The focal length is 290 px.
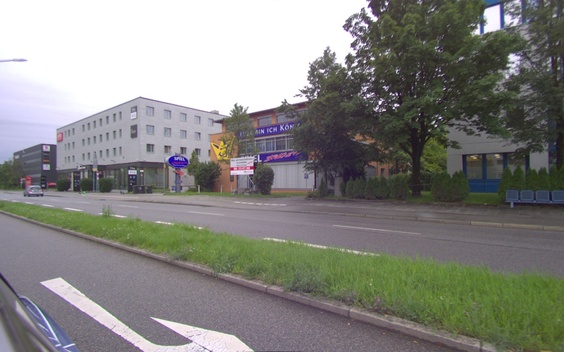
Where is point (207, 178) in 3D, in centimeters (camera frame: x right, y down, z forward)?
(-882, 44, 3696)

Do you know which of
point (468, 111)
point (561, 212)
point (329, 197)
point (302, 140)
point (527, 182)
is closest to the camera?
point (561, 212)

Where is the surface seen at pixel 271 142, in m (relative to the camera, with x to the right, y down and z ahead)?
(-0.73, -3.74, 34.28)

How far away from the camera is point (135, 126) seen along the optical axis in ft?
161

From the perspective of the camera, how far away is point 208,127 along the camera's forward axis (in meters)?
59.5

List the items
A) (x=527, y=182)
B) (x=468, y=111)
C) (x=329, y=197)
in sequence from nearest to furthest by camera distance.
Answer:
(x=527, y=182) < (x=468, y=111) < (x=329, y=197)

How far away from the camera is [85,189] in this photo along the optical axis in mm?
51104

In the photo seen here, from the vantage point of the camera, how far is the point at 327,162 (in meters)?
21.2

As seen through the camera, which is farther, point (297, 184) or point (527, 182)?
point (297, 184)

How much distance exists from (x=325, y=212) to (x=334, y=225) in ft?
13.7

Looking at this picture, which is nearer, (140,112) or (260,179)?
(260,179)

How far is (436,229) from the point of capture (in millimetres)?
9557

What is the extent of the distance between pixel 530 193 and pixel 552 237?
6.70 meters

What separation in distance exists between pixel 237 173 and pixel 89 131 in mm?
51505

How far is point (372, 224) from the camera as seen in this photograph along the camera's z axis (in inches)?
427

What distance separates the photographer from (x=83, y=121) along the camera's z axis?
6457 centimetres

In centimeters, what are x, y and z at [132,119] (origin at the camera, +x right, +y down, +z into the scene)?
(-2489, -920, 5008)

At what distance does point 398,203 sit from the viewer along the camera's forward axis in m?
17.1

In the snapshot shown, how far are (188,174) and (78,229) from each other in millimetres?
48266

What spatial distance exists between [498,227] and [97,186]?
169ft

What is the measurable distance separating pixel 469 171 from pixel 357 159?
343 inches

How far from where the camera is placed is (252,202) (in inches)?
868

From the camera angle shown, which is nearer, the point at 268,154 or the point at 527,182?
the point at 527,182
